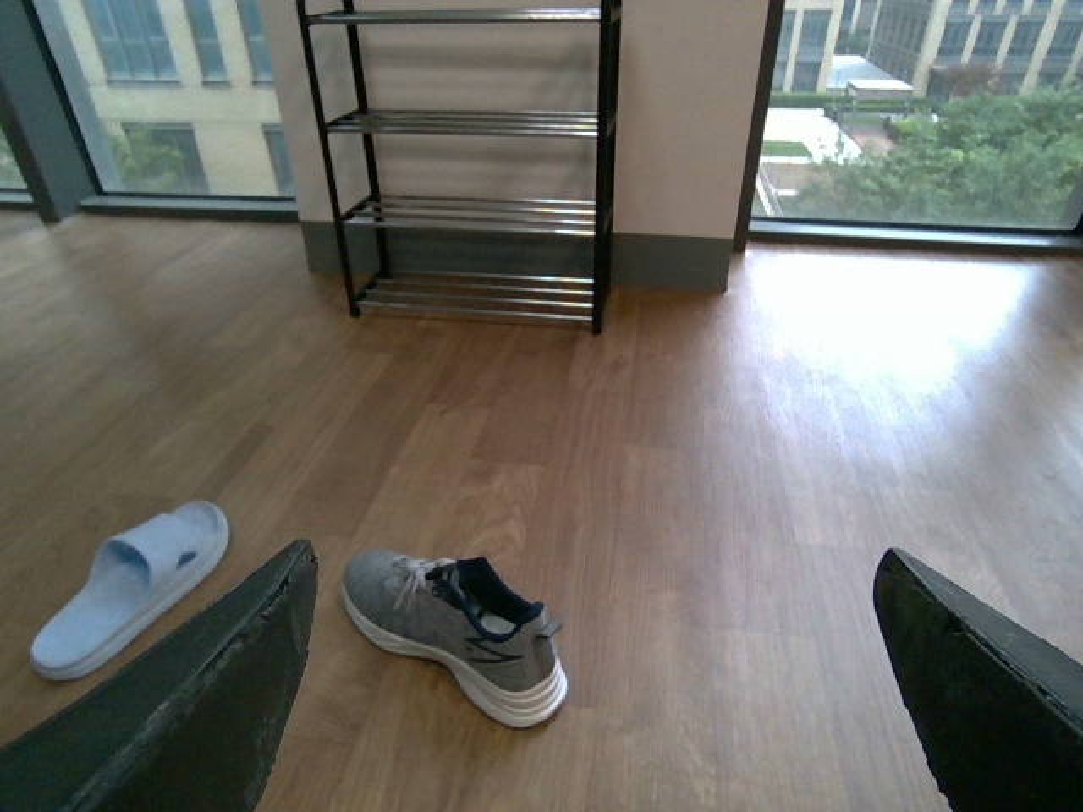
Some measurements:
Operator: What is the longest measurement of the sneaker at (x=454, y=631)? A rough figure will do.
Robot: 26 cm
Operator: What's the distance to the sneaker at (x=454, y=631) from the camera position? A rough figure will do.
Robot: 60 cm
